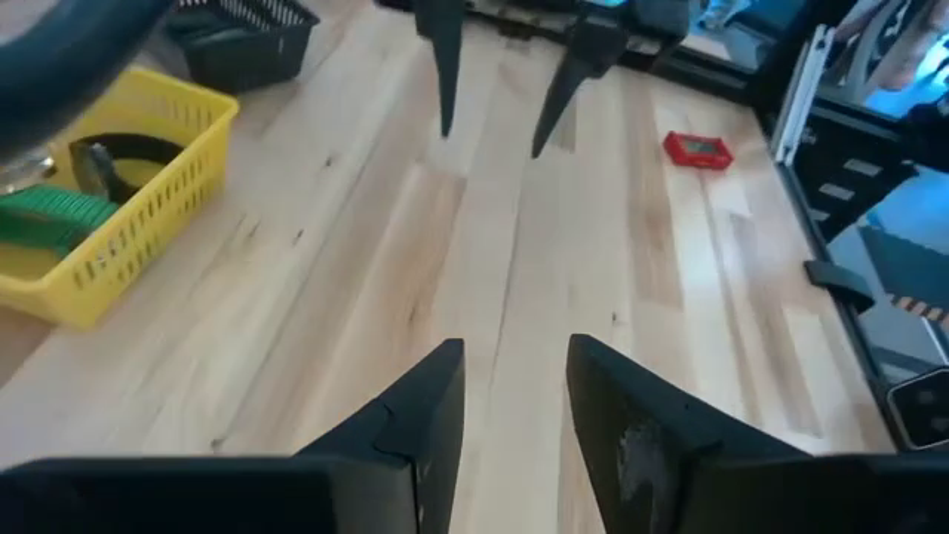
The gap between the jaw tips and the small red rectangle is about 17.2 inches.
